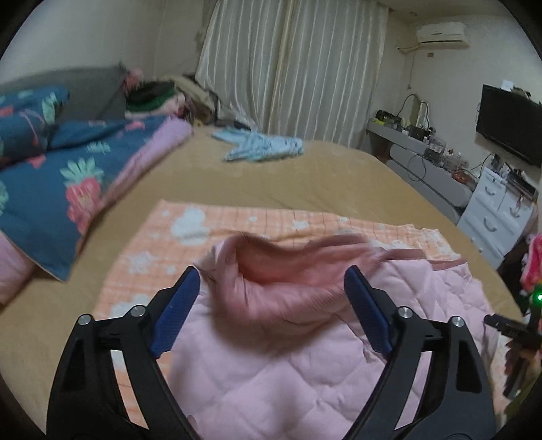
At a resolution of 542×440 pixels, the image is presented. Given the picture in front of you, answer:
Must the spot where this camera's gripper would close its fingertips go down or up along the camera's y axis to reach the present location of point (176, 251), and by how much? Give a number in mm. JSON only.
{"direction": "down", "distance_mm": 41}

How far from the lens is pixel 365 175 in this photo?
3.334 ft

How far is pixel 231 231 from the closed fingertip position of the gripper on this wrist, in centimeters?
36.7

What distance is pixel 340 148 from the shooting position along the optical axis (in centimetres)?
144.4

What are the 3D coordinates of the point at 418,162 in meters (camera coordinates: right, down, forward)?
(1.388, -0.504, 1.563)

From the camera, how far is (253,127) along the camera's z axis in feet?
7.219

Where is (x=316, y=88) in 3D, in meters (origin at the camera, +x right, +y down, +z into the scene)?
(0.552, -1.533, 2.146)

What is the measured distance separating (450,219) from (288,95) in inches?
84.10

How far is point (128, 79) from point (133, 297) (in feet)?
6.028

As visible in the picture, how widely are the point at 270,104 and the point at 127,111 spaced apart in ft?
5.237

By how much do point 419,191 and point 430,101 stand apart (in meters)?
1.263

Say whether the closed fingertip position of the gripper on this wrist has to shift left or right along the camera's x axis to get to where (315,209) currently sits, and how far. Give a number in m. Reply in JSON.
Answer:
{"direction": "right", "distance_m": 0.137}

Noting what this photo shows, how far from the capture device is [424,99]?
172.8 centimetres

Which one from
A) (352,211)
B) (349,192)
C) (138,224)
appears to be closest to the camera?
(138,224)

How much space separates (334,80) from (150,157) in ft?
7.684

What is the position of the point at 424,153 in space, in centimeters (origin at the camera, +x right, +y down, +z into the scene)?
(165.8, -67.6, 173.5)

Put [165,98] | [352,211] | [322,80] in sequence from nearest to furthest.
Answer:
1. [352,211]
2. [165,98]
3. [322,80]

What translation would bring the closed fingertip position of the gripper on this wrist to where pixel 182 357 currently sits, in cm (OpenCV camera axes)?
(-12.1, 15.9, 8.7)

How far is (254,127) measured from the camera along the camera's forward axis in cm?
220.6

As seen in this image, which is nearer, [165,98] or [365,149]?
[165,98]

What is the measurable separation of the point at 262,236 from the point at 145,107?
5.267 feet

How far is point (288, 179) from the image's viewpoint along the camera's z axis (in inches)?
31.26

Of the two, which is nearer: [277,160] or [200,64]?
[277,160]

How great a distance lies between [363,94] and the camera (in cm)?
216.5

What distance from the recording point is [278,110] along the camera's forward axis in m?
2.288

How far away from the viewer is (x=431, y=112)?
5.481 ft

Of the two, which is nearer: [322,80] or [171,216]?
[171,216]
